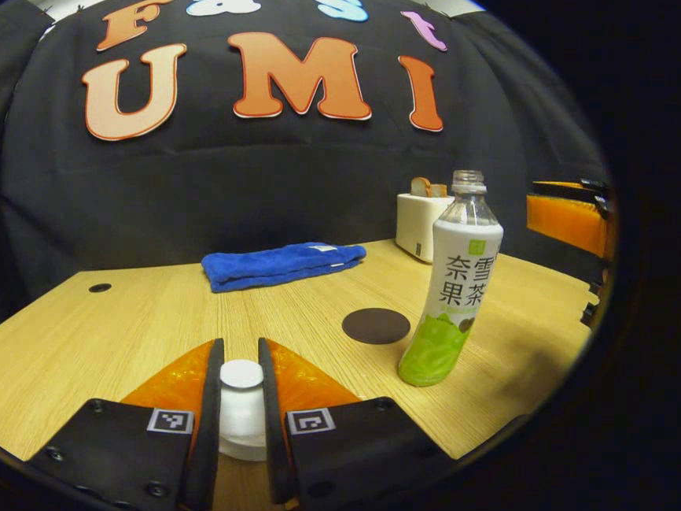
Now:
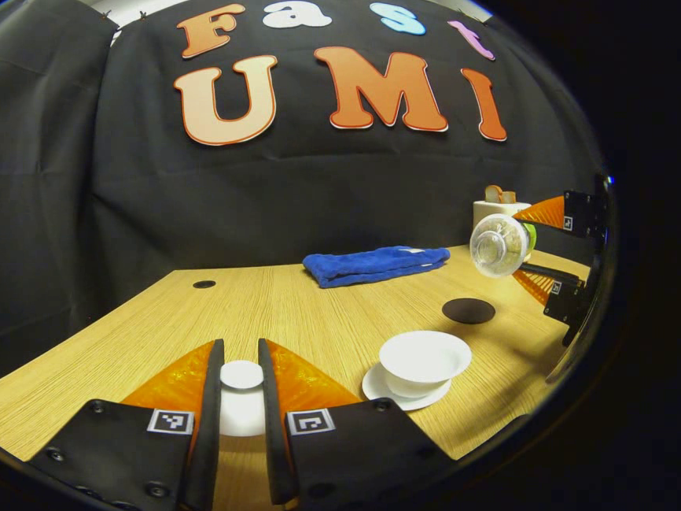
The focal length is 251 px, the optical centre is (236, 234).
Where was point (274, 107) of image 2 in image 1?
[175, 97]
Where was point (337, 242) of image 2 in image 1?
[239, 240]
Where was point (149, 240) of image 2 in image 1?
[53, 242]
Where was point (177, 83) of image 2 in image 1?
[85, 77]
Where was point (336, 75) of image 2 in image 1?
[246, 62]
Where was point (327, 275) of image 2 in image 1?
[218, 278]
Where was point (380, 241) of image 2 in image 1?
[289, 237]
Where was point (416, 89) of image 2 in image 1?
[338, 75]
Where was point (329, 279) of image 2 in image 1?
[221, 283]
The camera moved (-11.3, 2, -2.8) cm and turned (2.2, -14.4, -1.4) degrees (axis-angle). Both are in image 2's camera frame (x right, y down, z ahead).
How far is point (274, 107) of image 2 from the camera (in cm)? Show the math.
In image 1: (175, 97)
Lens distortion: too large to triangulate
Estimated depth ≈ 62.0 cm
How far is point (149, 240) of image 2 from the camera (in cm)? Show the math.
In image 1: (53, 242)
Lens distortion: too large to triangulate
Estimated depth ≈ 79.3 cm
